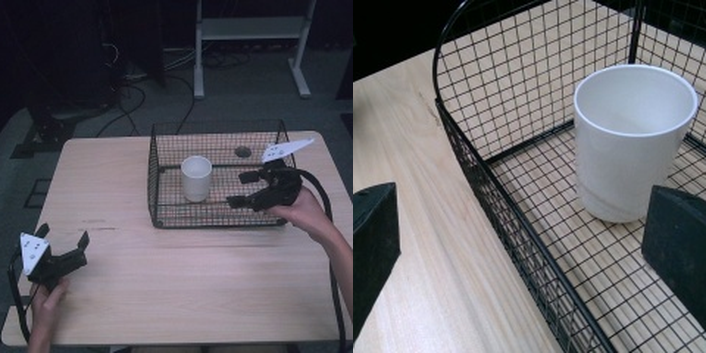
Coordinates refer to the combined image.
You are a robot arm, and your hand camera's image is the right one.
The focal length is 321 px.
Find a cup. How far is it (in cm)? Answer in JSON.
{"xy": [632, 138], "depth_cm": 18.1}
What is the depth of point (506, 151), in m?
0.343
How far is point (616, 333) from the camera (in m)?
0.215
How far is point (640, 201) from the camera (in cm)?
22.9
